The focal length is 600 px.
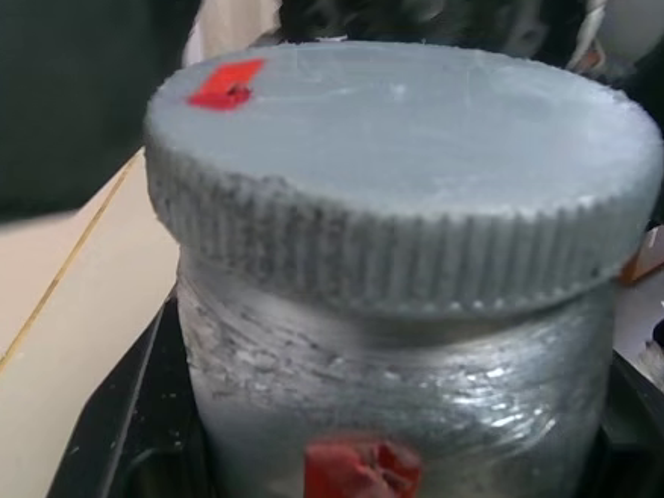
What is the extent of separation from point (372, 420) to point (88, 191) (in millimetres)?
42

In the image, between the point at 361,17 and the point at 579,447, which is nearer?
the point at 579,447

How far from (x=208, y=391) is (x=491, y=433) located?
2.8 centimetres

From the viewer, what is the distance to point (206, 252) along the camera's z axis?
0.173 feet

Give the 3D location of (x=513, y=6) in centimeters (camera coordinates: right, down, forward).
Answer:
(2.6, -3.5, 8.6)

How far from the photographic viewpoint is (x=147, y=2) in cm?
7.3

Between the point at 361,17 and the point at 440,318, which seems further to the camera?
the point at 361,17

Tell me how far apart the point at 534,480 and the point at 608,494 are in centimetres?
1.0

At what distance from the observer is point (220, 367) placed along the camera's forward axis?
0.058 meters

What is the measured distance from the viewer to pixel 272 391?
5.6cm

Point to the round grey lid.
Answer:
[402,168]

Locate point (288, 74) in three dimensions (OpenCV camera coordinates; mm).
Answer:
(-5, -19, 63)

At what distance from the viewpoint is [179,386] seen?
0.064 meters

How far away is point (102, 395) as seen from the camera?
0.064 metres

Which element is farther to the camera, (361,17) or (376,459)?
(361,17)

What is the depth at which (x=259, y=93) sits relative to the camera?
0.060m

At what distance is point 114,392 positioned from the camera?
0.064m

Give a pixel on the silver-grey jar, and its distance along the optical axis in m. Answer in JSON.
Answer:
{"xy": [396, 395], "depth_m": 0.054}
